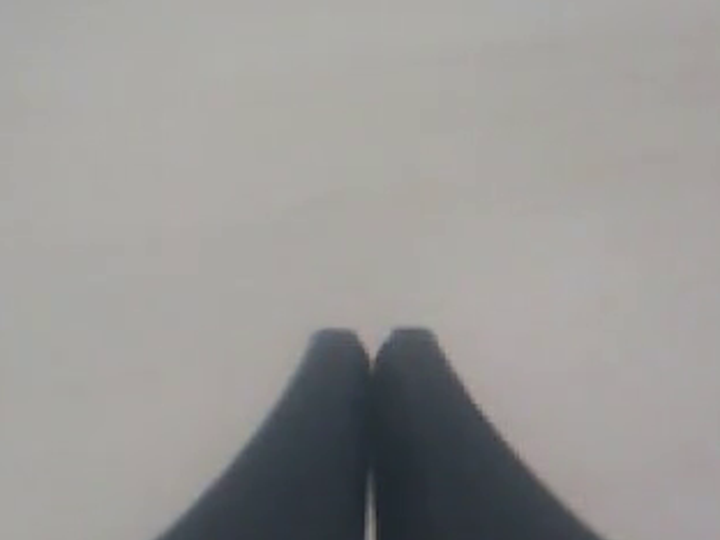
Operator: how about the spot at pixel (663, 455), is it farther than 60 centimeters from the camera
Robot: no
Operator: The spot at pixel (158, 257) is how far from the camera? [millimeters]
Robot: 444
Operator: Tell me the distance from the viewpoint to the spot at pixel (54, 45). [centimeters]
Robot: 58.7
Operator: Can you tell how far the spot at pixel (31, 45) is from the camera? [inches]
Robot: 23.2
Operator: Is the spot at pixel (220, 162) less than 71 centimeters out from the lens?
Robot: yes
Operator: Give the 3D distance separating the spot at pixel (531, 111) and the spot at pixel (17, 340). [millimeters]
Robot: 238
